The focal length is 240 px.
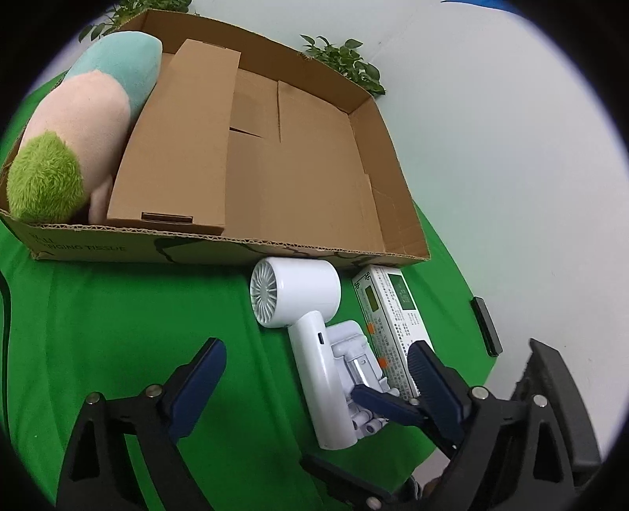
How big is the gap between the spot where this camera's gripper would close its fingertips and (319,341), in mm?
53

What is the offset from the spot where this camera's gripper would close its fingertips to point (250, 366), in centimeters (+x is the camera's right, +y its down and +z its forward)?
(-5.2, 4.0, 4.5)

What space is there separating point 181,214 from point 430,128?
91.1 cm

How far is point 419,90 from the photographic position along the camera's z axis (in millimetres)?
711

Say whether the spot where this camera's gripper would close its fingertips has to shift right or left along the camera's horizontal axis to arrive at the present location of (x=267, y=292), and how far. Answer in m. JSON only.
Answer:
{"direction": "left", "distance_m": 0.037}

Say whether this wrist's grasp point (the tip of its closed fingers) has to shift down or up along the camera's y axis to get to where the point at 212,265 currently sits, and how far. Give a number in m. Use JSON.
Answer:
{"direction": "up", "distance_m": 0.041}

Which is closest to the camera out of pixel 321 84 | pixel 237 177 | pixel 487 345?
pixel 237 177

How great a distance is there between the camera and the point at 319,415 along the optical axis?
16.1 centimetres

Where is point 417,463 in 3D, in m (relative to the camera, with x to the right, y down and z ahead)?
(0.120, 0.227, 0.200)

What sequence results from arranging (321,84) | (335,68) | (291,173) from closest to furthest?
(291,173), (321,84), (335,68)

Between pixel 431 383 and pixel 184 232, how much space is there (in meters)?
0.156

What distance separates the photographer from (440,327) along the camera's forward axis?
0.376 metres

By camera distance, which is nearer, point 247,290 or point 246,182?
point 247,290

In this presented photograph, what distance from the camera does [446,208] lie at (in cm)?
68.6

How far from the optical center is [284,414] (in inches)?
6.61

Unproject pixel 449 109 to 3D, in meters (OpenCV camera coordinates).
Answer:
(0.480, -0.588, 0.627)

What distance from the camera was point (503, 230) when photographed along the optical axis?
0.535 meters

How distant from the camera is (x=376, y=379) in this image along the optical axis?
20.8 centimetres

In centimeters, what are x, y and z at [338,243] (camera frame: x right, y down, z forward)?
(2.8, -3.7, 30.9)

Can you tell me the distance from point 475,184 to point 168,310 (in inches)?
31.85

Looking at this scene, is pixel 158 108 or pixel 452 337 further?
pixel 452 337

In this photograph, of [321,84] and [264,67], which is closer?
[264,67]

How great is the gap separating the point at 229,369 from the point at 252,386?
0.89 inches

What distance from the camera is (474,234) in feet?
2.004

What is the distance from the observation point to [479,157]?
57.0 cm

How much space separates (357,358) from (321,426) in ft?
0.242

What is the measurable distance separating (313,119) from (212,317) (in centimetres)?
35.3
